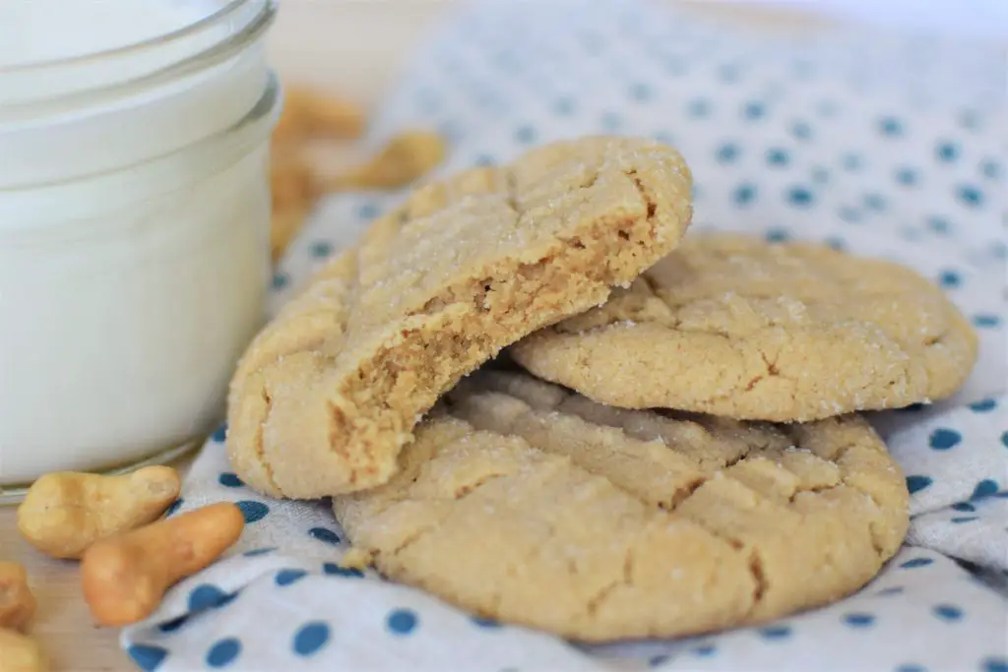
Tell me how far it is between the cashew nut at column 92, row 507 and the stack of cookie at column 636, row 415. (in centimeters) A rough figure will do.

7 cm

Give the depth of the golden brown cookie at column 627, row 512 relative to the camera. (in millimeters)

197 mm

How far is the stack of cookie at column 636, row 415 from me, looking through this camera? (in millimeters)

220 mm

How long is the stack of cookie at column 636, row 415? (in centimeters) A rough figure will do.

9 cm

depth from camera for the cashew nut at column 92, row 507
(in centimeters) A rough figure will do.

22 cm

